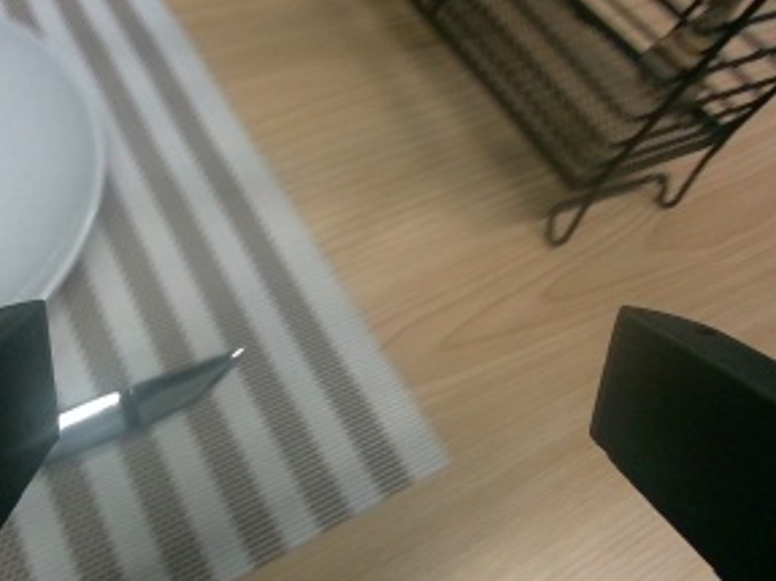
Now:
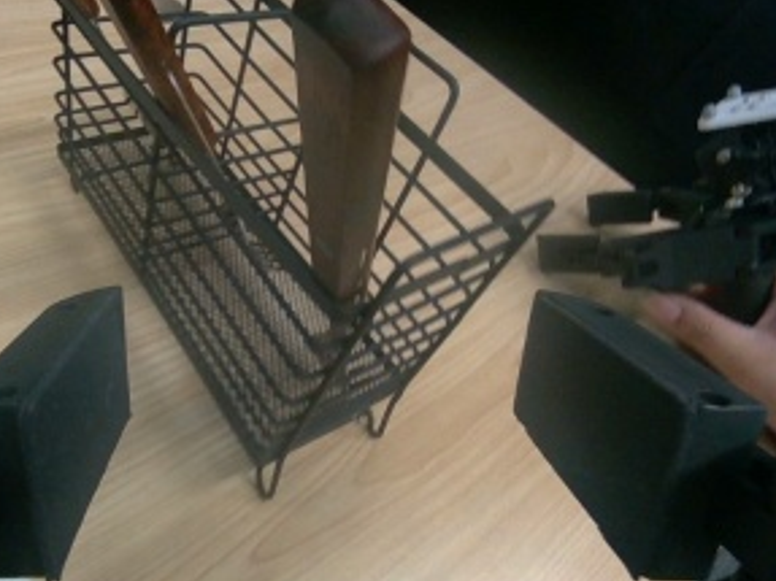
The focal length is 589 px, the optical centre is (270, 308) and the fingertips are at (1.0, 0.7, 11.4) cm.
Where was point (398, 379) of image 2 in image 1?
[719, 136]
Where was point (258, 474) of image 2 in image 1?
[549, 222]
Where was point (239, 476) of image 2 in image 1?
[526, 225]
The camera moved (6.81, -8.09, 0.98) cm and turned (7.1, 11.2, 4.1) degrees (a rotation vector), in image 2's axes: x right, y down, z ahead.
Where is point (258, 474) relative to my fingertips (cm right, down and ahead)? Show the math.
Match in image 1: (549, 222)
Lens distortion: small
Corrected for the turn = (549, 222) rotated by (-7.1, -11.2, -4.1) degrees = (412, 285)
Parallax in y = 285 - 474 = -189 px
Pixels from centre = 285 - 308 = -23 px
Depth = (focal length * move down - pixels from centre * move ahead) / parallax = (589 * (-8.09) - (-23) * 0.98) / (-189) = (-4765.01 - (-22.54)) / (-189) = -4742.47 / (-189) = 25.1 cm
Right of the camera = (x - centre x) * depth / focal length = (258 - 270) * 25.1 / 589 = -0.5 cm
Down from the camera = (y - centre y) * depth / focal length = (474 - 308) * 25.1 / 589 = 7.1 cm
Offset = (right, down, depth) - fingertips = (-0.5, 7.1, 25.1) - (1.0, 0.7, 11.4) = (-1.5, 6.4, 13.7) cm
Between the fingers? no
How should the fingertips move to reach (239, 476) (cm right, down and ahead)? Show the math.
Match in image 1: (526, 225)
Lens distortion: small
Corrected for the turn = (526, 225) rotated by (-7.1, -11.2, -4.1) degrees = (393, 289)
Parallax in y = 289 - 476 = -187 px
Pixels from centre = 289 - 308 = -19 px
Depth = (focal length * move down - pixels from centre * move ahead) / parallax = (589 * (-8.09) - (-19) * 0.98) / (-187) = (-4765.01 - (-18.62)) / (-187) = -4746.39 / (-187) = 25.4 cm
Right of the camera = (x - centre x) * depth / focal length = (239 - 270) * 25.4 / 589 = -1.3 cm
Down from the camera = (y - centre y) * depth / focal length = (476 - 308) * 25.4 / 589 = 7.2 cm
Offset = (right, down, depth) - fingertips = (-1.3, 7.2, 25.4) - (1.0, 0.7, 11.4) = (-2.3, 6.5, 14.0) cm
Between the fingers? no
